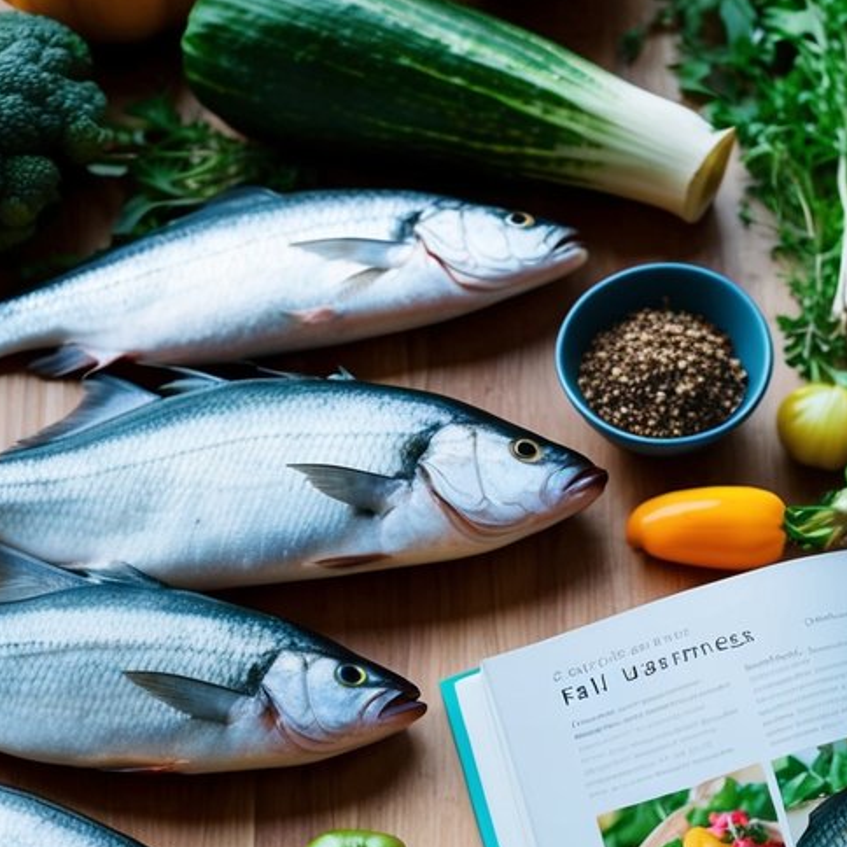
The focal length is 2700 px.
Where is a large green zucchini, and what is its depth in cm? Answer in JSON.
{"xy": [433, 81], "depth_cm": 110.5}
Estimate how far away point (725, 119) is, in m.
1.119
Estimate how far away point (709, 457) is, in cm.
107.9
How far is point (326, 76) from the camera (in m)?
1.102
